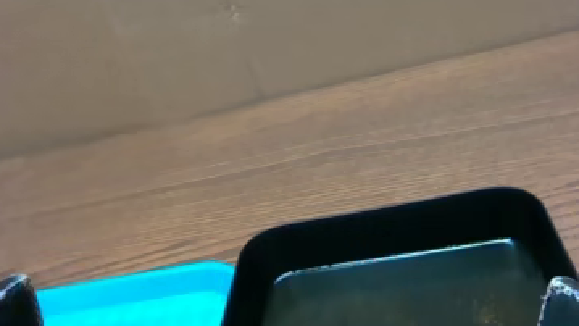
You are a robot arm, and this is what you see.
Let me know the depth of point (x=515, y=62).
Approximately 541 mm.
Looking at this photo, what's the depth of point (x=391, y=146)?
Depth: 479 mm.
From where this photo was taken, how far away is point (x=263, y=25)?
Close to 596 mm.
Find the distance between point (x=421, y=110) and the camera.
Estimated at 517 mm.
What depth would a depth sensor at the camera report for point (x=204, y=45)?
It's about 620 mm away.
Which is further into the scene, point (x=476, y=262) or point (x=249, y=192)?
Probably point (x=249, y=192).
